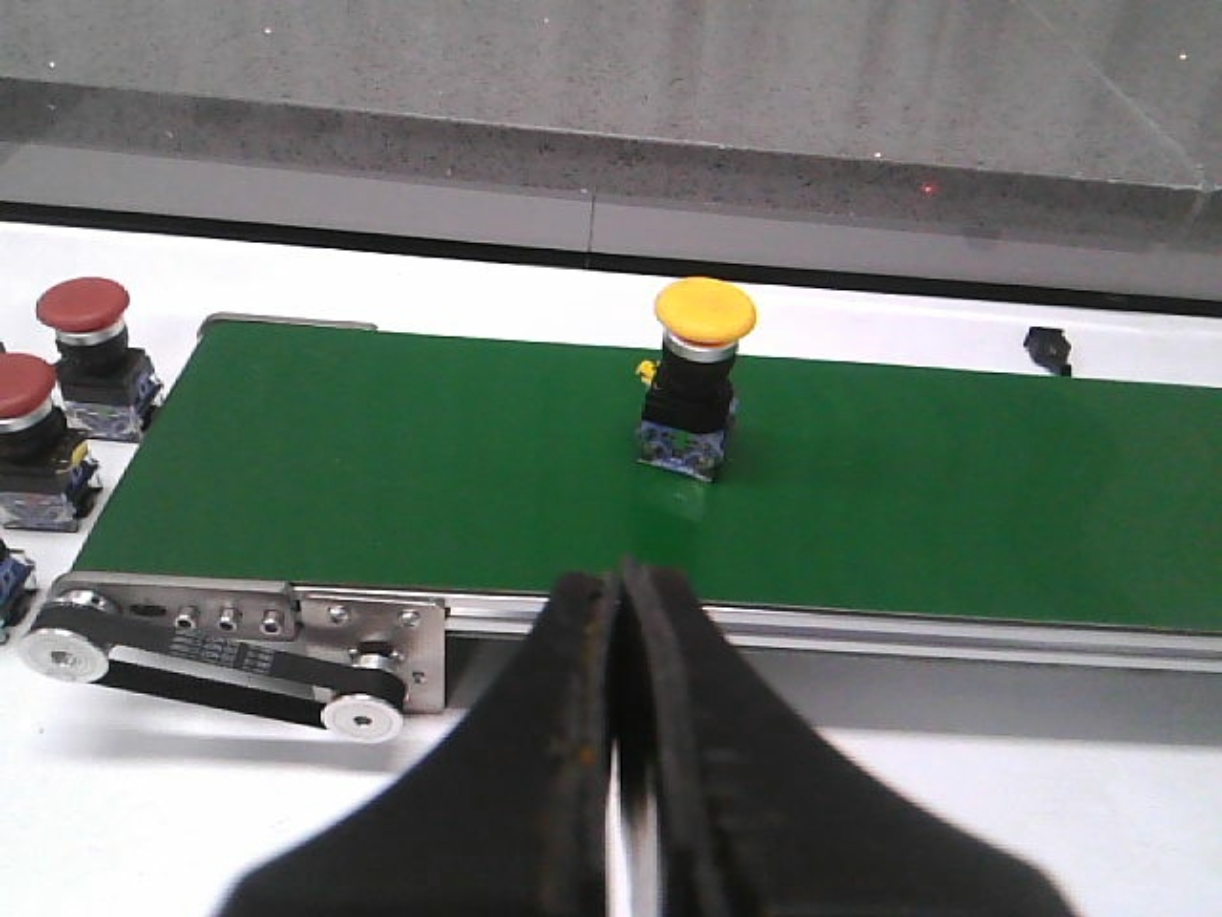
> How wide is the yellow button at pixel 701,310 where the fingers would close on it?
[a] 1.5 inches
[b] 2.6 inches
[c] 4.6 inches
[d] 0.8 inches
a
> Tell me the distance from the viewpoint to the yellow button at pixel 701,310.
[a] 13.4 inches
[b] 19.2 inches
a
